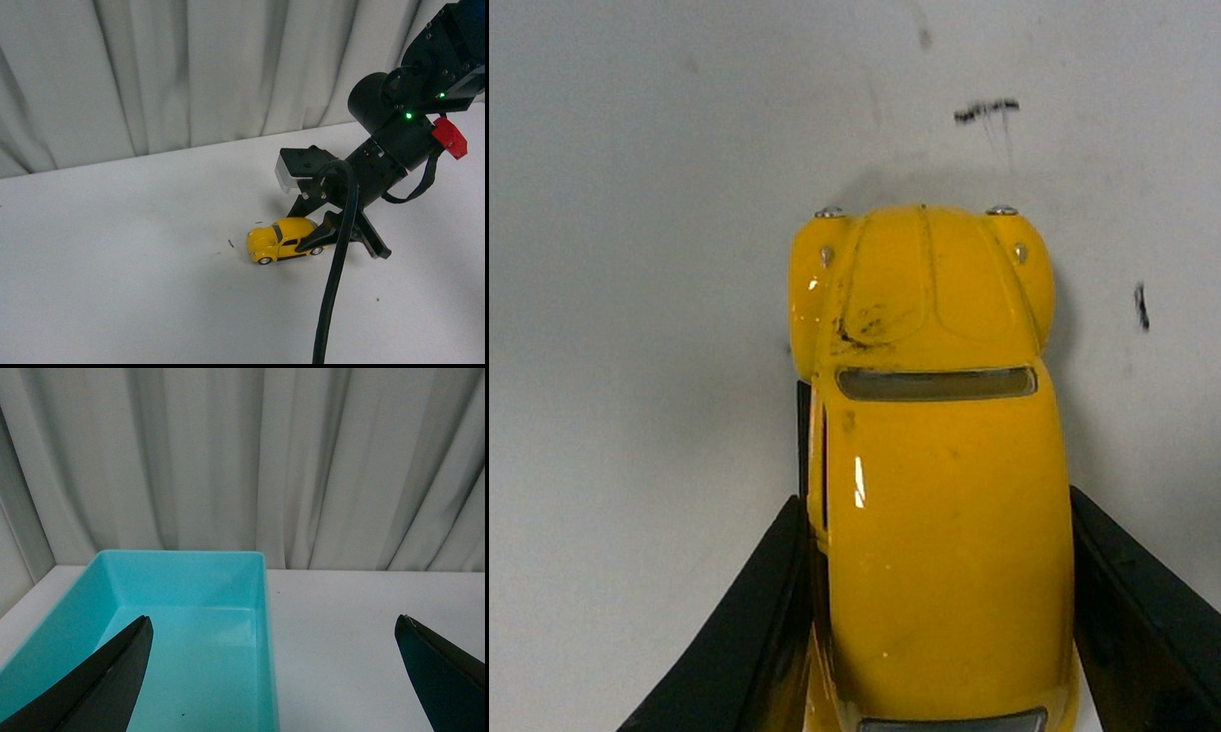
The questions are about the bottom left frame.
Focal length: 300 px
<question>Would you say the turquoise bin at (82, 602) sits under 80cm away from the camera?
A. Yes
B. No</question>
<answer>A</answer>
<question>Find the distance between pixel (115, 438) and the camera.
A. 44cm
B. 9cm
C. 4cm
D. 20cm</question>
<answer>A</answer>
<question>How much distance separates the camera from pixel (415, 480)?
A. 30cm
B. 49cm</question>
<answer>B</answer>
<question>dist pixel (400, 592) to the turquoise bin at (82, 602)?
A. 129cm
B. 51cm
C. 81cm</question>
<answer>B</answer>
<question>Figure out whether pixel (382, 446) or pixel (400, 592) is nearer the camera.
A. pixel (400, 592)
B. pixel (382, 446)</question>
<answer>B</answer>
